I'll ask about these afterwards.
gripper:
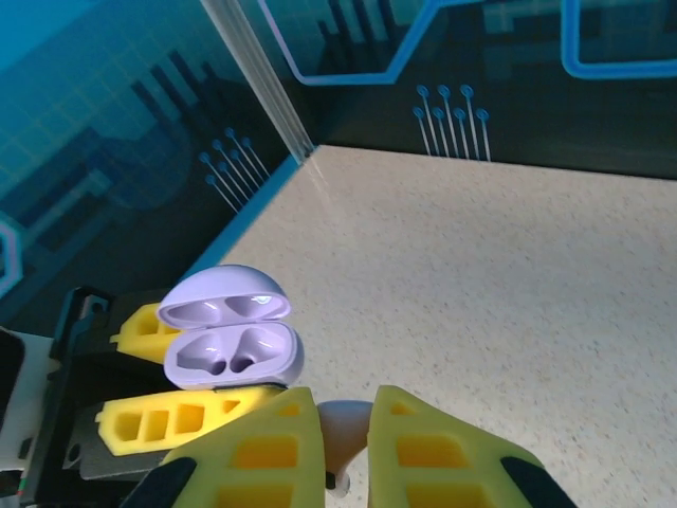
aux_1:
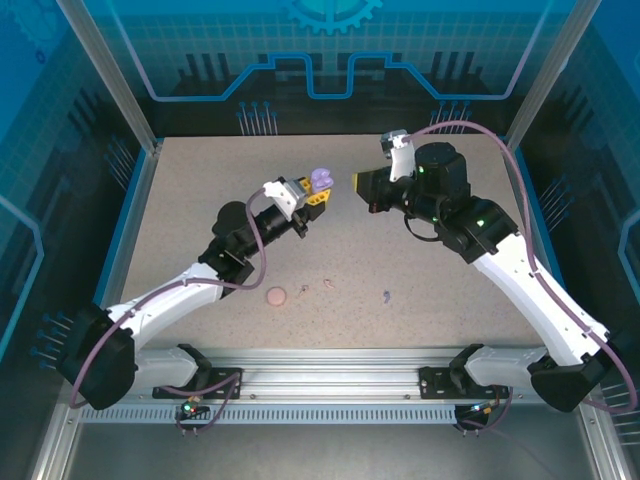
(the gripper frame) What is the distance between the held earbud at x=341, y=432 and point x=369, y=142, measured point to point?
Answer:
77.8 cm
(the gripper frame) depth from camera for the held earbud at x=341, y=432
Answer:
8.3 cm
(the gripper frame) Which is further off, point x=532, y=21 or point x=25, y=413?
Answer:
point x=532, y=21
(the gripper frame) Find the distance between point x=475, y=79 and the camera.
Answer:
57.5 cm
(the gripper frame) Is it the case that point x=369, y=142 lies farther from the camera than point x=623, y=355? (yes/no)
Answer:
yes
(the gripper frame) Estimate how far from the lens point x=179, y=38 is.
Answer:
69.8 cm
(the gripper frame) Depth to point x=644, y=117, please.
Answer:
48.6 cm
